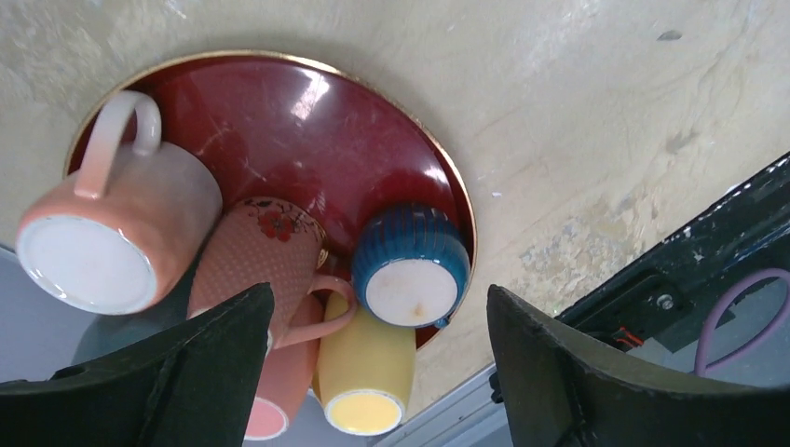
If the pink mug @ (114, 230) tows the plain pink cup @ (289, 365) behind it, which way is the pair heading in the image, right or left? left
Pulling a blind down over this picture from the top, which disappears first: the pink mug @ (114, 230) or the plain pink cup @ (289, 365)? the pink mug
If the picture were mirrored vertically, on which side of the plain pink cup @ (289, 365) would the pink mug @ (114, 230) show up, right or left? left
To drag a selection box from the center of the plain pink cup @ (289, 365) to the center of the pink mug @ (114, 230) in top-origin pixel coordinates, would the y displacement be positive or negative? negative
